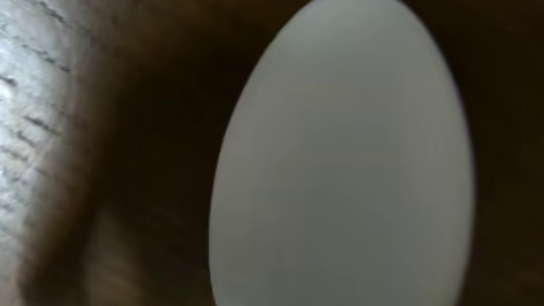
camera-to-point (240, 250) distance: 7.6 cm.
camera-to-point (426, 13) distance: 7.2 cm.
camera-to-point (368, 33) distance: 6.9 cm.
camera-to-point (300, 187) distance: 7.3 cm.
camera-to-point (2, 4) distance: 6.8 cm.
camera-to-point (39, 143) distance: 7.8 cm.
